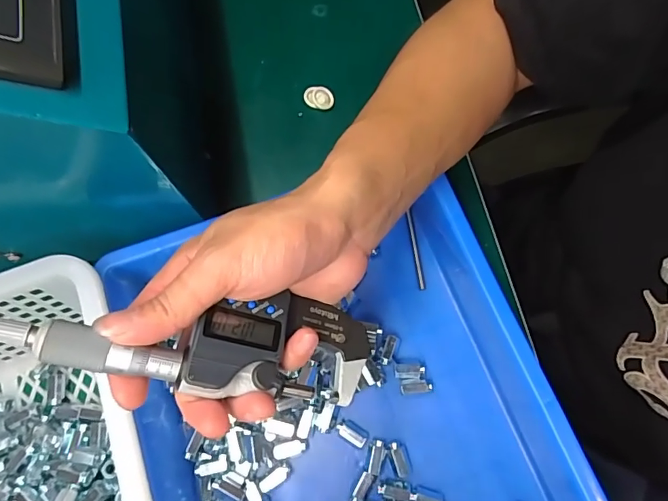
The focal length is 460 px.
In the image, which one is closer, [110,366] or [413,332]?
[110,366]

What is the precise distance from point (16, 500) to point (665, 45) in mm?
479

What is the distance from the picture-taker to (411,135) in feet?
0.826

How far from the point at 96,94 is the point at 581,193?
0.367 m

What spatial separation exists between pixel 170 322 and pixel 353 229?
9.3 cm

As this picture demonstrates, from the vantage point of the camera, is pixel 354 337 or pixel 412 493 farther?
pixel 412 493

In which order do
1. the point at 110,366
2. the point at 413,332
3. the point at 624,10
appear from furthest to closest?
the point at 413,332 → the point at 624,10 → the point at 110,366

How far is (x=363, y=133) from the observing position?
0.810ft

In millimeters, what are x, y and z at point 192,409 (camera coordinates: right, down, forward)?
(-63, 71, 203)

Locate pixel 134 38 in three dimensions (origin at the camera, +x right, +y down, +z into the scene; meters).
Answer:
(-0.154, -0.164, 0.353)

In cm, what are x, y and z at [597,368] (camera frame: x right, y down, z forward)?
(22.6, 10.1, 39.1)

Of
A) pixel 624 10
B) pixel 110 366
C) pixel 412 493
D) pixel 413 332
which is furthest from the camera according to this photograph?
pixel 413 332

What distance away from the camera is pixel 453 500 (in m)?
0.304

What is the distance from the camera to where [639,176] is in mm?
290

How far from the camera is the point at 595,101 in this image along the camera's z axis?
29.1 cm

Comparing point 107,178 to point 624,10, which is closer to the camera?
point 624,10

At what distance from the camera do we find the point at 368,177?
22.6cm

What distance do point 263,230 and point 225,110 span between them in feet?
0.762

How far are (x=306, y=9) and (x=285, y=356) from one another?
1.162ft

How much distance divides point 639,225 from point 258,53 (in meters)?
0.338

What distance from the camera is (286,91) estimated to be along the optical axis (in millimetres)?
409

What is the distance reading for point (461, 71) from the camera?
27.3 centimetres

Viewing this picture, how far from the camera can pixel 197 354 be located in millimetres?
198
